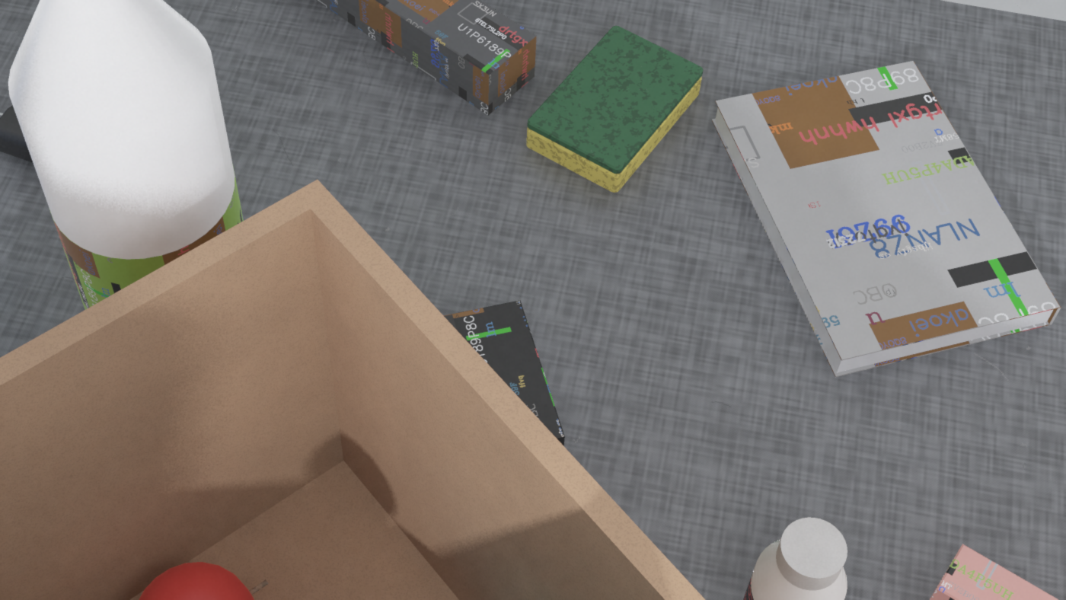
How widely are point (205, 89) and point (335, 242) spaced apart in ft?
0.303

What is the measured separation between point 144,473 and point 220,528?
0.307 ft

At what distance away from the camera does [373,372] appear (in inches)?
27.45

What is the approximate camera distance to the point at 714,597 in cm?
79.1

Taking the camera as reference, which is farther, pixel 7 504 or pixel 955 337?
pixel 955 337

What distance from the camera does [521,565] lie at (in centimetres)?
66.7

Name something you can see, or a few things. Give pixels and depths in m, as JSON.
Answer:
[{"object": "sponge", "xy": [614, 108], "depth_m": 0.950}]

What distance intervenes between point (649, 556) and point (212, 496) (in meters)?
0.282

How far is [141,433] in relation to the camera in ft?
2.230

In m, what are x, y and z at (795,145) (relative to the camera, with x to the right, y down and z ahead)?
(0.162, -0.095, 0.946)

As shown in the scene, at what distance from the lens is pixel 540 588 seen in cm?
66.2

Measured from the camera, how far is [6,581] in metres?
0.689

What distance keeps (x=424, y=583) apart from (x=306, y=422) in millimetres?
103

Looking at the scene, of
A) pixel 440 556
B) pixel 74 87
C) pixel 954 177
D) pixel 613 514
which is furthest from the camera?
pixel 954 177

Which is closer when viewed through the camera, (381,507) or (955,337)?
(381,507)

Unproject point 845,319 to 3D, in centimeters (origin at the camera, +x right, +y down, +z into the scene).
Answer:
(17.8, 1.1, 87.2)

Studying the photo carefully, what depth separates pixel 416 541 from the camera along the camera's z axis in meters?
0.791

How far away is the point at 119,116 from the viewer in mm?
642
